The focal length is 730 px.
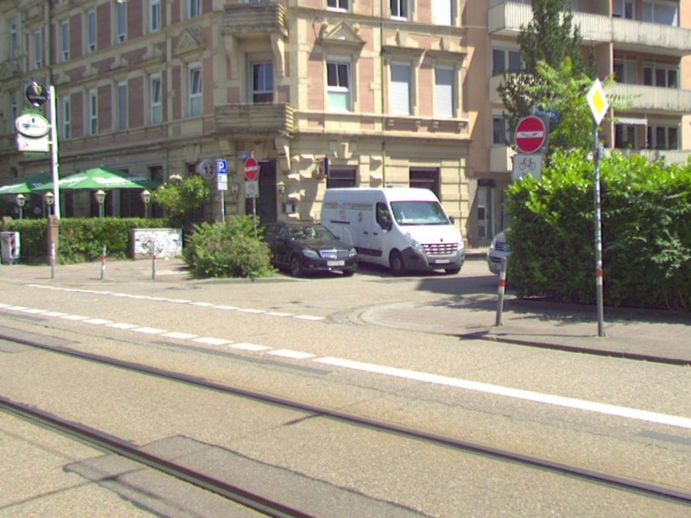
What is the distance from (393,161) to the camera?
27.9m

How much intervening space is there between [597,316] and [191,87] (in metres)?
21.3

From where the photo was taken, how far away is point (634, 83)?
108 feet

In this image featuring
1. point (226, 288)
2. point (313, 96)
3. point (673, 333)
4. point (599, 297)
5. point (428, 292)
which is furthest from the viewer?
point (313, 96)

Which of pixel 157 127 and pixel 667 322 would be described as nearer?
pixel 667 322

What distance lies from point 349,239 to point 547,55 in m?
9.71

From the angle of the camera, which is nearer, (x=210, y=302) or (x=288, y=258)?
(x=210, y=302)

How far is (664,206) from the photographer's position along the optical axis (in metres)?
9.95

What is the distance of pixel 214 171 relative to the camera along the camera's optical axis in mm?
22041

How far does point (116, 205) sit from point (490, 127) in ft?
54.0

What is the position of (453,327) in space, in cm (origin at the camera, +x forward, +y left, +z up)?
(1019, -152, -93)

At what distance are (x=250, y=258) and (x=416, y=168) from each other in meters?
11.4

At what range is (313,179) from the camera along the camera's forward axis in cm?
2632

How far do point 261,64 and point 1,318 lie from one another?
1718 centimetres

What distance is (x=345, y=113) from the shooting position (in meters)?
27.0

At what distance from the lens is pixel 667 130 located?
3412 centimetres

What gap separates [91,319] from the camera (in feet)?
37.8

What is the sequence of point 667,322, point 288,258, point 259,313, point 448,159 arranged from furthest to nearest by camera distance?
point 448,159
point 288,258
point 259,313
point 667,322

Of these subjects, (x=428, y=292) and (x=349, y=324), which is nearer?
(x=349, y=324)

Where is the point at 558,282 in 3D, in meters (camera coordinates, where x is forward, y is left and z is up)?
(11.11, -3.26, -0.35)

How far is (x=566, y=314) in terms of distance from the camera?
11.0 meters

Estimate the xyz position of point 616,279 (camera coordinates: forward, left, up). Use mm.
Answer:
(10481, -3925, -288)

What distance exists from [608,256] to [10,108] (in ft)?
122
